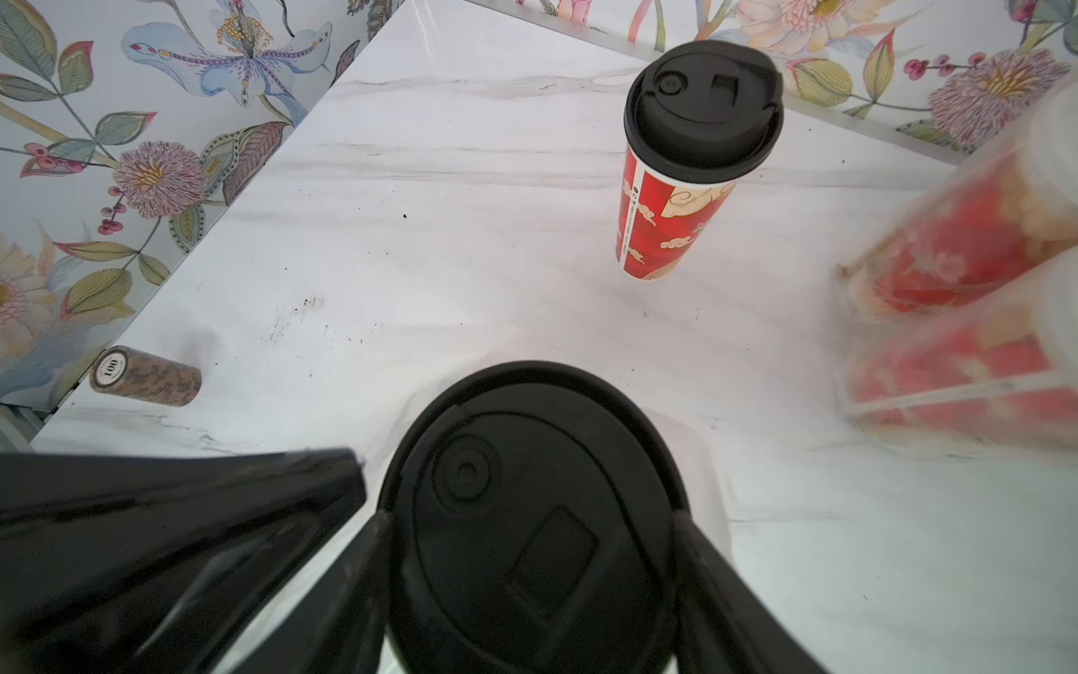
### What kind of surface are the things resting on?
They are on a white surface with grey marble-like veining.

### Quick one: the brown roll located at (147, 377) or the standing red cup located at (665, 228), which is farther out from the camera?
Probably the brown roll.

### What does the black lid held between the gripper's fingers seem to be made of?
Black plastic

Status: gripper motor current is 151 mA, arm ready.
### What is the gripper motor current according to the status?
151 mA

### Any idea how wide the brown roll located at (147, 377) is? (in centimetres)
About 4.1 centimeters.

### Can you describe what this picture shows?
A dark gripper is around a black-lidded cup above a white marble-look surface, with another lidded red cup, wrapped stacks of red cups and a small brown cylinder nearby.

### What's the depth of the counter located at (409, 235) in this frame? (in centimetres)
Somewhere near 41.7 centimeters.

